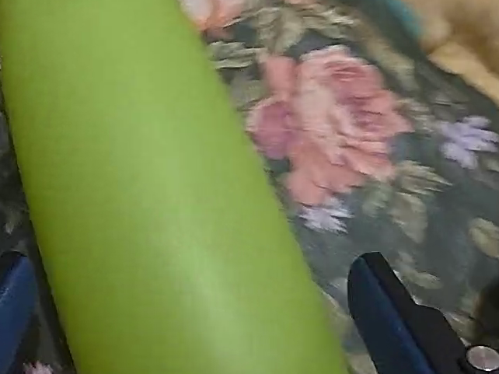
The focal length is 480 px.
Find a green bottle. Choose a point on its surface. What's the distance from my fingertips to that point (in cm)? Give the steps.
Where the fingertips would meet: pixel (192, 269), depth ≈ 12.9 cm
Green bottle: pixel (210, 361), depth ≈ 8.6 cm
Ahead = object depth - fingertip depth = 8.6 - 12.9 = -4.3 cm
Right of the fingertips ≈ 0.3 cm
Down from the fingertips ≈ 0.7 cm
Distance = sqrt(ahead^2 + right^2 + down^2) = sqrt((-4.3)^2 + 0.3^2 + 0.7^2) = 4.4 cm
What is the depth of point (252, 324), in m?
0.089
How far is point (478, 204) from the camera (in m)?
0.161
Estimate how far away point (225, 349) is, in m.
0.087
